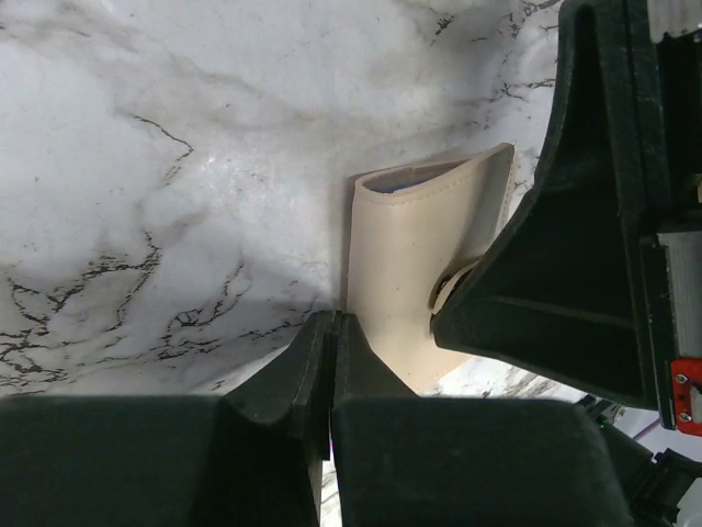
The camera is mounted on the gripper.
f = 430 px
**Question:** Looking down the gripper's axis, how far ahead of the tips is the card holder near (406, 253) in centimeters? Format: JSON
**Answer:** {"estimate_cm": 1.2}

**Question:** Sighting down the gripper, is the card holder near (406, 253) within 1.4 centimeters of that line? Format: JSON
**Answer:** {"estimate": false}

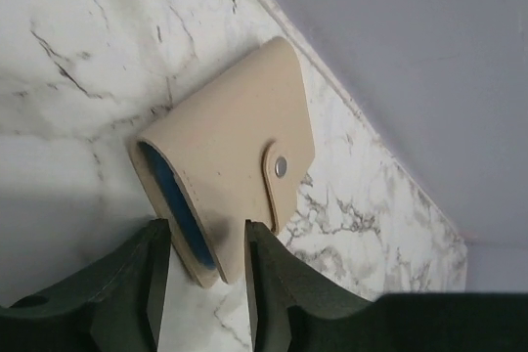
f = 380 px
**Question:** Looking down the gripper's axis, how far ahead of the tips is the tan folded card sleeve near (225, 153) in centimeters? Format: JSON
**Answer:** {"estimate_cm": 2.6}

